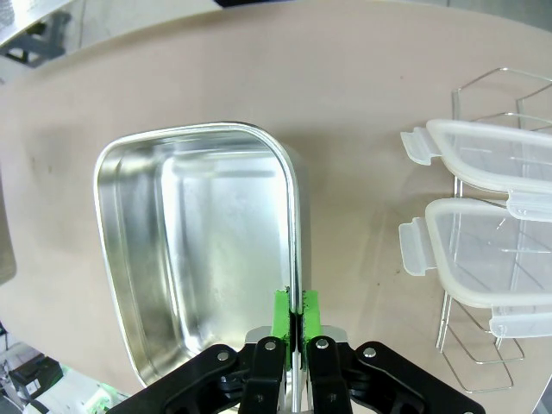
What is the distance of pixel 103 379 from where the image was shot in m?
0.48

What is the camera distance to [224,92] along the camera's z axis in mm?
337

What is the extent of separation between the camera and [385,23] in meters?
0.28

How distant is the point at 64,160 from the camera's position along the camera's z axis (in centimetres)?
41.1

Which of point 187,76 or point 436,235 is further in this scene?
point 187,76

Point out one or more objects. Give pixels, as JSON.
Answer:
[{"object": "wire rack", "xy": [470, 357]}, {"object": "empty matching steel pan", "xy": [199, 242]}]

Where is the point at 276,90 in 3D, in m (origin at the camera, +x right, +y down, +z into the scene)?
(0.001, -0.136, 0.324)

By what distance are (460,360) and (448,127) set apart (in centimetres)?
28.5

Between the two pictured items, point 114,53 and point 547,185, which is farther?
point 114,53

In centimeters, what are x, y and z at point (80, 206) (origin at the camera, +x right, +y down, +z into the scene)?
(-29.8, -1.4, 41.5)

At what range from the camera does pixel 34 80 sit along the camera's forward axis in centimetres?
40.9

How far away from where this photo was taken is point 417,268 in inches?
7.94

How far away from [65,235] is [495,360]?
2.187 ft

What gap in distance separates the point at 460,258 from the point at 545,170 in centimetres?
15.0

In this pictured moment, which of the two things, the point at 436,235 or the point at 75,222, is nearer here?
the point at 436,235

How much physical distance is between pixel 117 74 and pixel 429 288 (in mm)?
483

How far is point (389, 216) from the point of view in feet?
1.04

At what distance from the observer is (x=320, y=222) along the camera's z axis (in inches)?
13.23
